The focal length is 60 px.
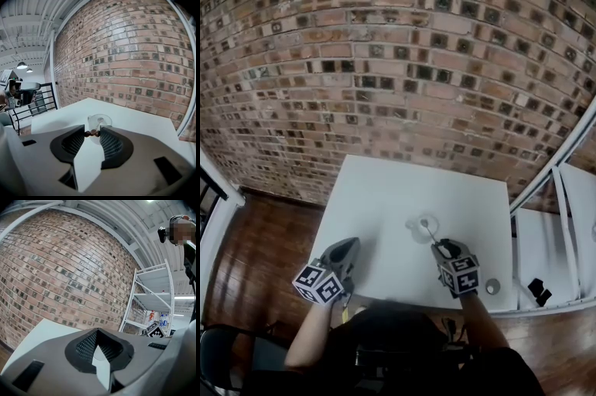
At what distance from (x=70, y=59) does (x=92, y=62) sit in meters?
0.51

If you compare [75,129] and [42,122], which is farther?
[42,122]

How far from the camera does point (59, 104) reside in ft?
4.79

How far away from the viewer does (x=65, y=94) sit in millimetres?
1201

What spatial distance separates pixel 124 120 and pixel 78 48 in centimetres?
93.5

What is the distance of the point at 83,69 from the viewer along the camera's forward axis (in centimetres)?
64.9

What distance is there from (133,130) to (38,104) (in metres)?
2.84

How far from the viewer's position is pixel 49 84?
1265 mm

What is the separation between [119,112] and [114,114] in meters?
0.05

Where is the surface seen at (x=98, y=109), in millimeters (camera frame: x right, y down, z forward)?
(8, 90, 455)

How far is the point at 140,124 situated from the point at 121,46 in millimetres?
545

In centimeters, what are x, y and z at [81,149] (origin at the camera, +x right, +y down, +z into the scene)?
(-5.7, 19.3, 16.8)

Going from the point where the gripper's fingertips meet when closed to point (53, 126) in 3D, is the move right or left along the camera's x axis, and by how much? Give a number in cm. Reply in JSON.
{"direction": "left", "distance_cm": 23.0}

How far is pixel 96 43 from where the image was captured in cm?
44.2

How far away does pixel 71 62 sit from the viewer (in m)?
0.76

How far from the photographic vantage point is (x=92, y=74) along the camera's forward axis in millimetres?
585

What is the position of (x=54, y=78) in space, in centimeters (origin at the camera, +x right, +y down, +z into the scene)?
(-110.0, -49.7, 119.0)

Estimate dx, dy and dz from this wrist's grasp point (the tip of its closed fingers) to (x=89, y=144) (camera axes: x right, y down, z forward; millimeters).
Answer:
(-13, 134, 83)

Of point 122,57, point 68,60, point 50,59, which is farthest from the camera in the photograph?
point 50,59

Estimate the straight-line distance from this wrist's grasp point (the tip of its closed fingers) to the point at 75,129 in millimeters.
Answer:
28

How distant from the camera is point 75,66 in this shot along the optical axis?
727 millimetres

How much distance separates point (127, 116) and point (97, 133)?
12.73 inches

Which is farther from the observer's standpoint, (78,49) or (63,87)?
(63,87)

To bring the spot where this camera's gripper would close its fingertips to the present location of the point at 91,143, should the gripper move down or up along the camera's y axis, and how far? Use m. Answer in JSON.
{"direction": "down", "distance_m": 0.132}

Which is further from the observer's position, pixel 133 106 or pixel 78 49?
pixel 78 49

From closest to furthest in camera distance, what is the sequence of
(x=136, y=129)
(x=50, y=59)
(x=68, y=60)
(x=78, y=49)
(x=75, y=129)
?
(x=75, y=129)
(x=136, y=129)
(x=78, y=49)
(x=68, y=60)
(x=50, y=59)

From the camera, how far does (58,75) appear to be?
49.74 inches
